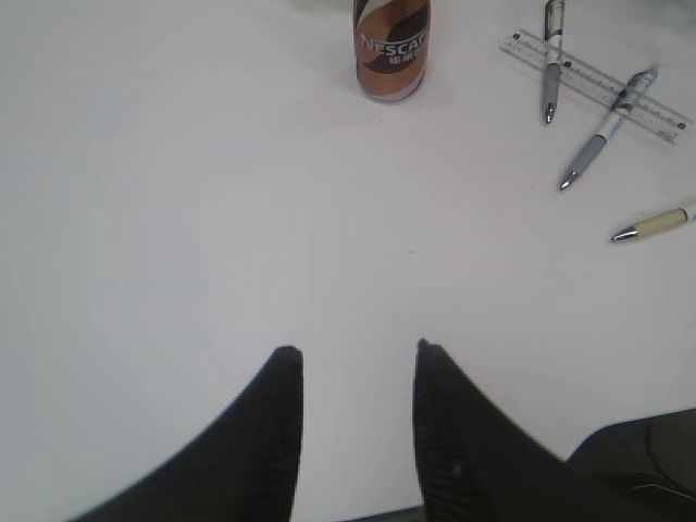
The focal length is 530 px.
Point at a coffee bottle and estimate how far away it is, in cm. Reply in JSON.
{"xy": [392, 50], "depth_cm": 39.6}
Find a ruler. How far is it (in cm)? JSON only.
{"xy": [598, 76], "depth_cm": 45.2}
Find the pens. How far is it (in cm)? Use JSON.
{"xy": [607, 126], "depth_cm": 42.4}
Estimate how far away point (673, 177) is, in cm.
41.1
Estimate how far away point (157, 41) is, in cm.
49.6
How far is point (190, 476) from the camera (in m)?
0.07
